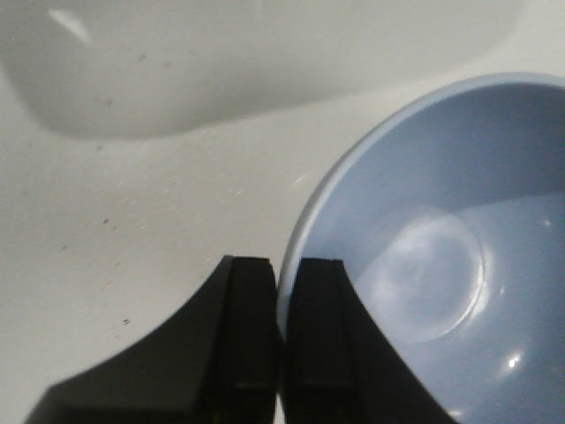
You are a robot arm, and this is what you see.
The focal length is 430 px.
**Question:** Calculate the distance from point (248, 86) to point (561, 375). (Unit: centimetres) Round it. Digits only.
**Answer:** 19

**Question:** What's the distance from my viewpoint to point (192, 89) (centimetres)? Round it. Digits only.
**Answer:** 23

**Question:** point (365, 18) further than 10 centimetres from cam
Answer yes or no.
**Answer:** yes

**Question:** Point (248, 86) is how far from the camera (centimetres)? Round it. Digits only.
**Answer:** 23

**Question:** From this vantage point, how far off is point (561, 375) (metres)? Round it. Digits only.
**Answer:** 0.15

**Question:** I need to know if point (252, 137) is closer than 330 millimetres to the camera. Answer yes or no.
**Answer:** yes

